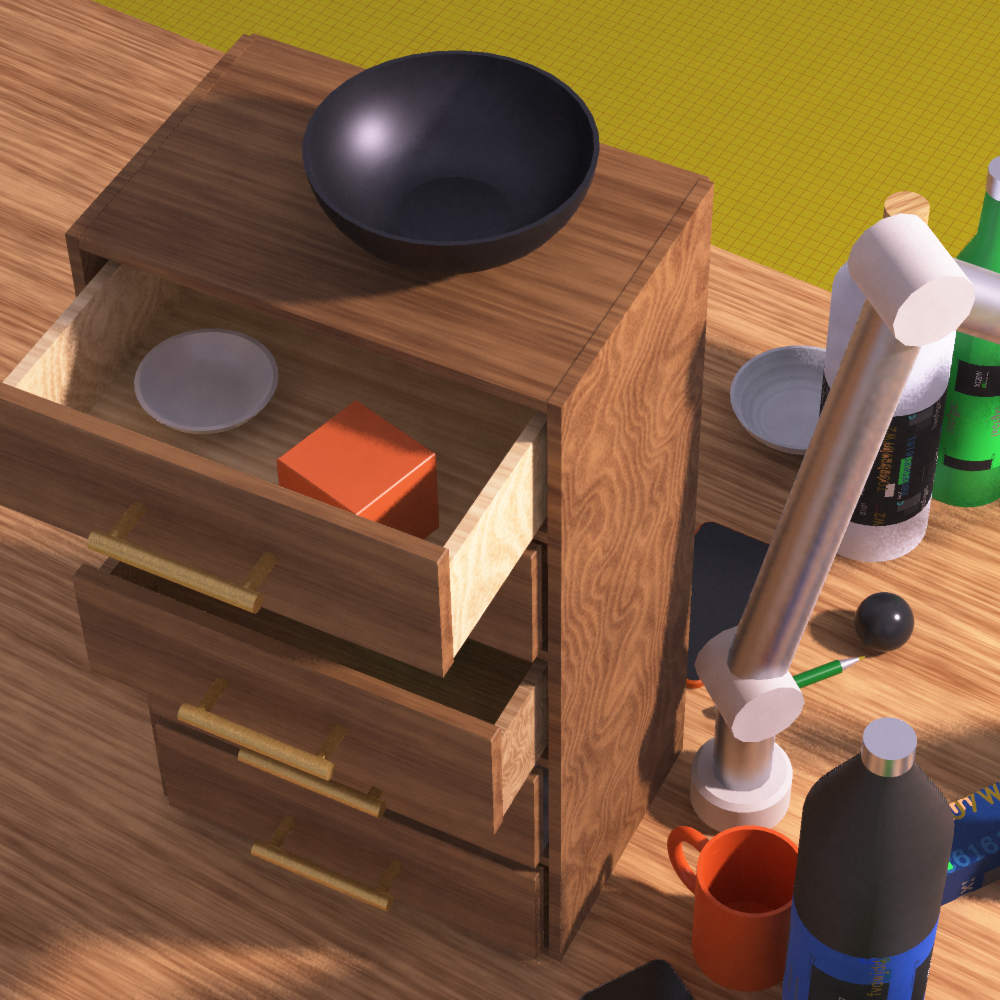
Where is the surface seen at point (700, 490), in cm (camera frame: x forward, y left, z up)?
(209.9, -15.2, 0.7)

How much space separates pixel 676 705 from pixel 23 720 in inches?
18.27

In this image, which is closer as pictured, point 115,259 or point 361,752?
point 115,259

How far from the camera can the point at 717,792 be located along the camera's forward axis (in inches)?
73.51

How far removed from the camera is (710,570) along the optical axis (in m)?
2.035

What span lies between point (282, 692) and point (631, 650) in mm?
230

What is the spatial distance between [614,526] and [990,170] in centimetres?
46.1

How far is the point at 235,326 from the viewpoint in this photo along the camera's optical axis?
162.1 centimetres

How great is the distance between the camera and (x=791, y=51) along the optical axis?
363.0cm

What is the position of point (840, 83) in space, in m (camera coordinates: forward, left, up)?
(3.585, -0.440, 0.538)

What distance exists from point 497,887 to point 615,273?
1.514ft

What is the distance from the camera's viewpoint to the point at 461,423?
1566 millimetres

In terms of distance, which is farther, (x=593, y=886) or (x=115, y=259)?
(x=593, y=886)

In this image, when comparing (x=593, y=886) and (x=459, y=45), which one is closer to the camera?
(x=593, y=886)

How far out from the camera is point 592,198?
60.73 inches

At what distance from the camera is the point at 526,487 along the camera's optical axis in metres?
1.472

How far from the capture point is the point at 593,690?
65.84 inches
